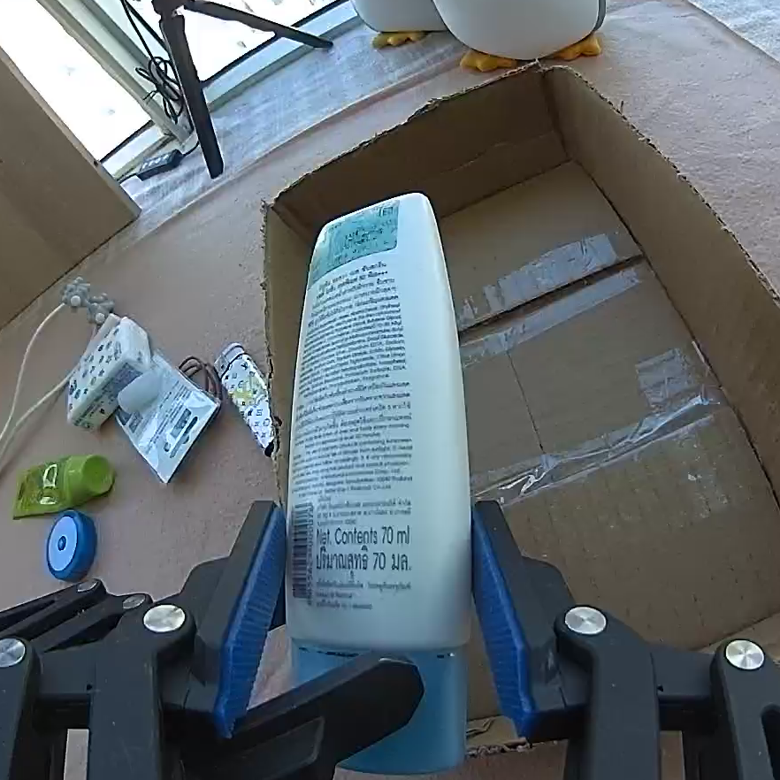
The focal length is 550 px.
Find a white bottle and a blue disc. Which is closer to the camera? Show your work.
White bottle: at (377, 501), depth ≈ 10.9 cm
Blue disc: at (72, 541), depth ≈ 31.0 cm
Depths: 10.9 < 31.0
Answer: white bottle
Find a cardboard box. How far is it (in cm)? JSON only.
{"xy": [657, 438], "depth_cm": 18.8}
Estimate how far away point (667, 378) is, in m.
0.196
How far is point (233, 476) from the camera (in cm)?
28.6
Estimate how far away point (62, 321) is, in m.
0.499
